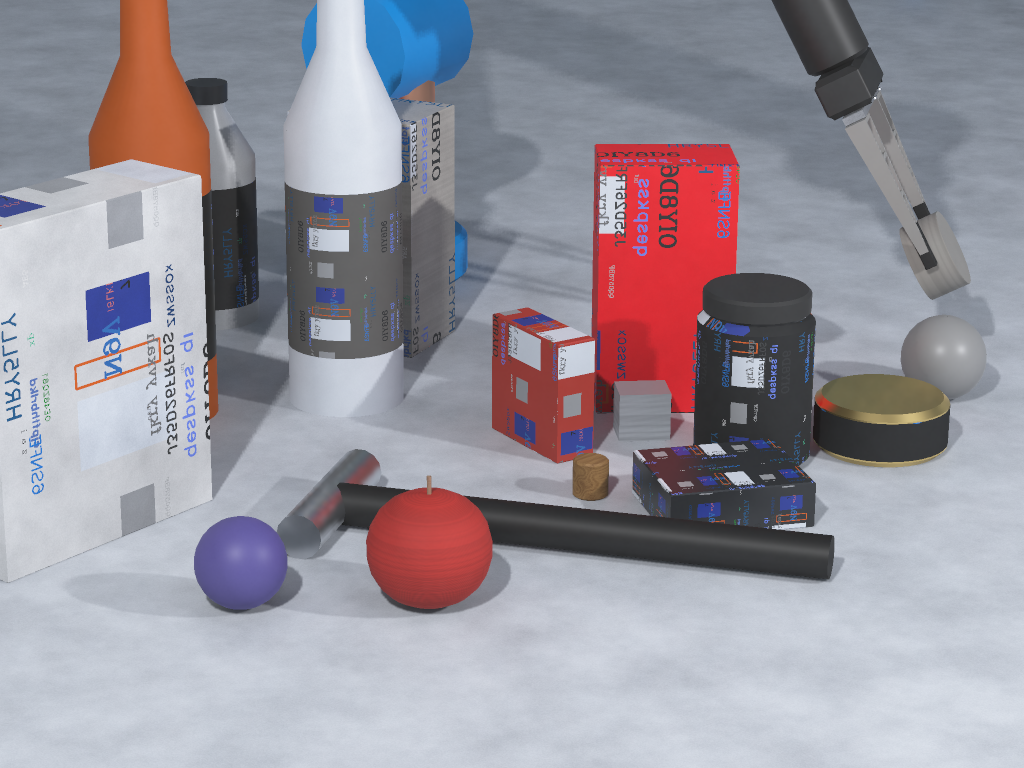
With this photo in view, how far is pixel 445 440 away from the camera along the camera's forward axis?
65.03 inches

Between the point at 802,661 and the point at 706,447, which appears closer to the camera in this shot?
the point at 802,661

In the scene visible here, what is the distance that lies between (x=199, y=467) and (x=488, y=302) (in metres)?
0.441

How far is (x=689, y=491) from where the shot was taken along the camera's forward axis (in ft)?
4.902

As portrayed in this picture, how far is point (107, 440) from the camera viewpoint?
4.826 feet

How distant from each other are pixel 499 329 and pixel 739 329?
0.166 m

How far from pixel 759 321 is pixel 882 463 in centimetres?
12.9

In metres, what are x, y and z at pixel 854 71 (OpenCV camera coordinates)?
(0.225, -0.205, 1.702)

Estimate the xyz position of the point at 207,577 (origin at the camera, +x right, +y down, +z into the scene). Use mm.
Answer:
(-162, 103, 1381)

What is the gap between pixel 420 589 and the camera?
1377 millimetres

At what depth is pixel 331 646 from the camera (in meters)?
1.360

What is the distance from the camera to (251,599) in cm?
138.4

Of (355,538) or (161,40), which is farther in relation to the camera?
(161,40)

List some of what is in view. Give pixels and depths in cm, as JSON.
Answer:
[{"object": "can", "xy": [881, 420], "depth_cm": 159.8}, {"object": "ball", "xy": [240, 562], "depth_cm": 137.5}]

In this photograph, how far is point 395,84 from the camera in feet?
6.202

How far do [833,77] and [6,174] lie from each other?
86.7cm

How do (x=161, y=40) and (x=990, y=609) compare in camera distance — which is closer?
(x=990, y=609)

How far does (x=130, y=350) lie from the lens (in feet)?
4.824
